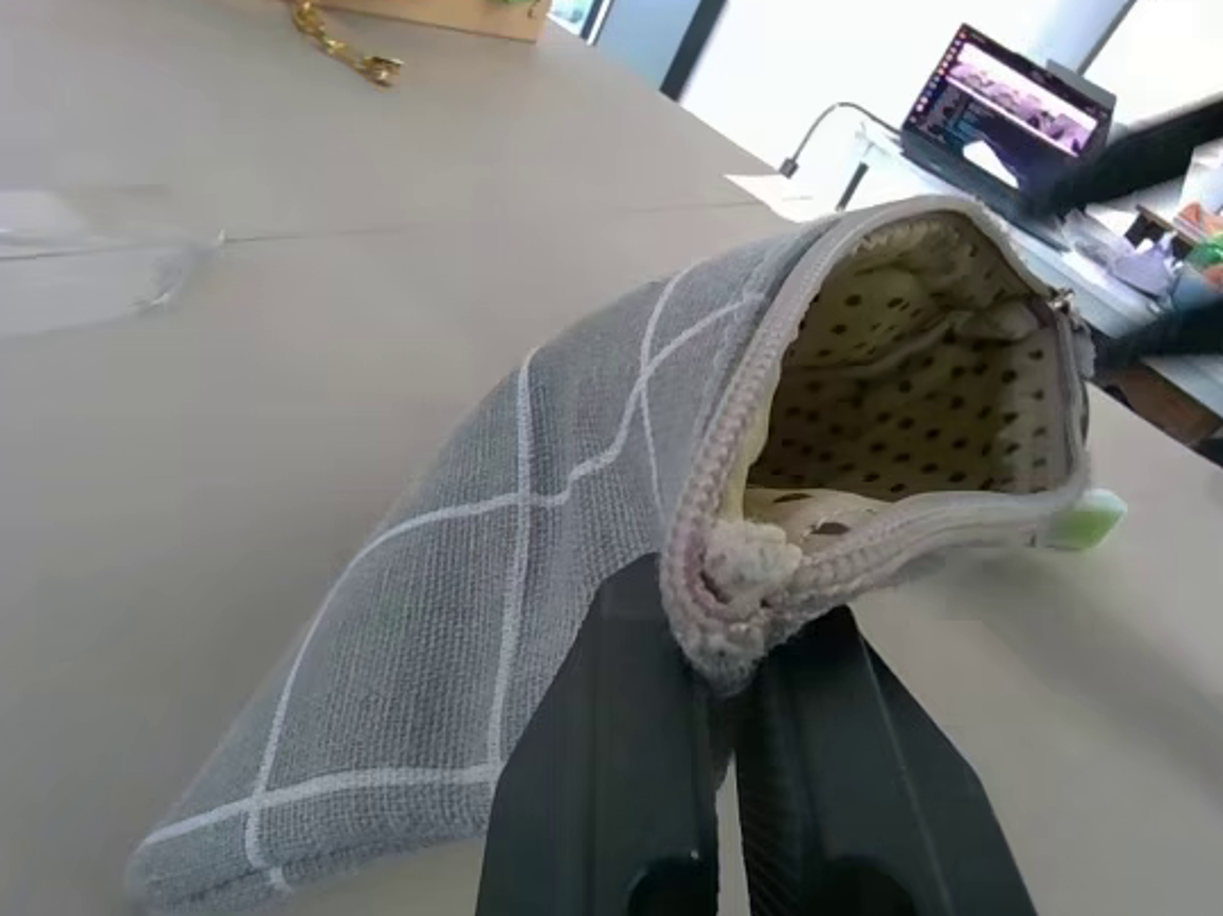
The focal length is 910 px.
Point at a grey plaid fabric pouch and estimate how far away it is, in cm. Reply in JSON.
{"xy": [837, 403], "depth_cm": 14.8}
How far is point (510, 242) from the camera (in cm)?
34.8
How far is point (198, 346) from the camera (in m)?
0.221
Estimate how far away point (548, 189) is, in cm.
41.2
